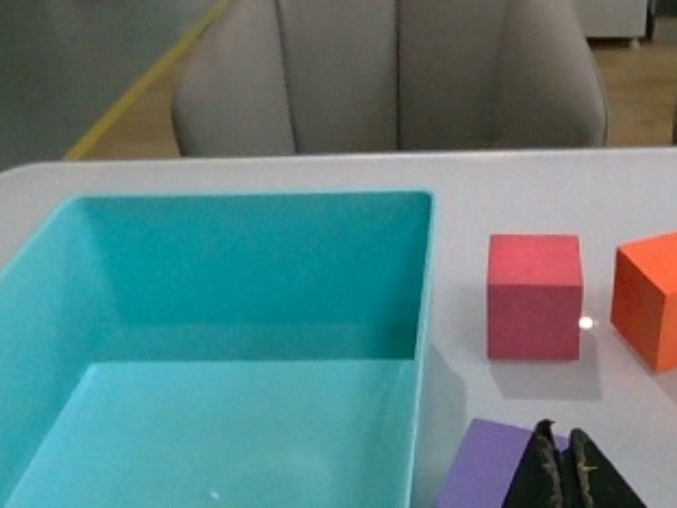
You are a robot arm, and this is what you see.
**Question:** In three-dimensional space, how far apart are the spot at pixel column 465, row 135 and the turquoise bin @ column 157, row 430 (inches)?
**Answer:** 22.7

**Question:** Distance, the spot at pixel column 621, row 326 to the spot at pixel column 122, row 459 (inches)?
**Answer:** 12.4

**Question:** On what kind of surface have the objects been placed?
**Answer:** They are on a pale, smooth tabletop.

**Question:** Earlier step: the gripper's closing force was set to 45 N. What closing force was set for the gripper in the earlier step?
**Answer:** 45 N

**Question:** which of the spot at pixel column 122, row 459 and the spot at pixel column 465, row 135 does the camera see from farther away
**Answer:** spot at pixel column 465, row 135

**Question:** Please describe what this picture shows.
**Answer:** The picture shows an open container beside several coloured blocks on a table, with a seat behind it and dark gripper tips at the lower edge.

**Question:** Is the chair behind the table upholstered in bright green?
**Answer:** No, the chair behind the table is grey.

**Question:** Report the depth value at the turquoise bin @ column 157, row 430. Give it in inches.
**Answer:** 20.8

